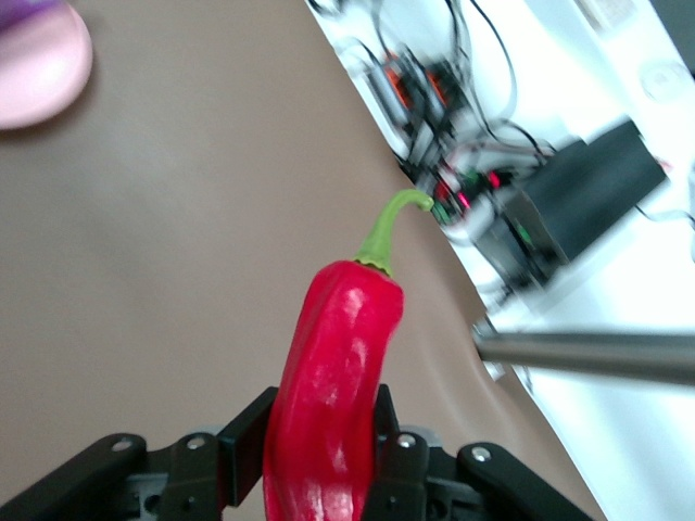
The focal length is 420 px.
I need the actual distance from the surface at (513, 459) to the surface at (591, 358), not the on-screen one. Roughly is fine. Spell it out.
Thirty-three centimetres
Measure how far the surface at (133, 22) and the surface at (256, 17) are from each other. Roughly is fine. Spell it out.
Sixteen centimetres
Is the surface at (133, 22) more remote from the camera than the surface at (513, 459)?
Yes
Could you figure out which of the surface at (338, 157) and the surface at (238, 492) is farther away?
The surface at (338, 157)
Check which of the surface at (162, 456) and the surface at (256, 17) is farther from the camera.
The surface at (256, 17)
The surface at (591, 358) — depth? Roughly is fine. Spell it out.
Thirty-eight centimetres
